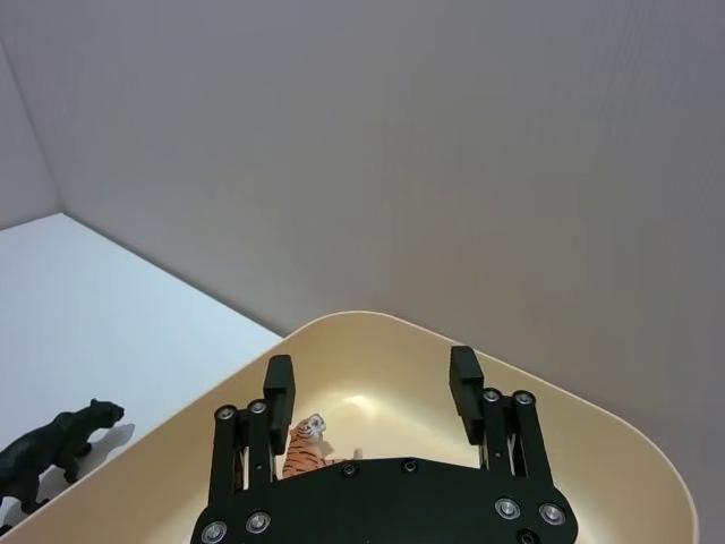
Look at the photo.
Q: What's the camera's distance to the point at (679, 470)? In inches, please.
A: That's 9.9 in.
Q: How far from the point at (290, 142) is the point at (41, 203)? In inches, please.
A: It comes to 22.0 in.
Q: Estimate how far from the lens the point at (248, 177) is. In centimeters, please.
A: It's about 36.9 cm away.
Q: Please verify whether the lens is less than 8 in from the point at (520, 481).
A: yes
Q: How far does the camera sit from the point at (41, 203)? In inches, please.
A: The depth is 26.5 in.
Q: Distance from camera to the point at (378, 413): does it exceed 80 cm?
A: no
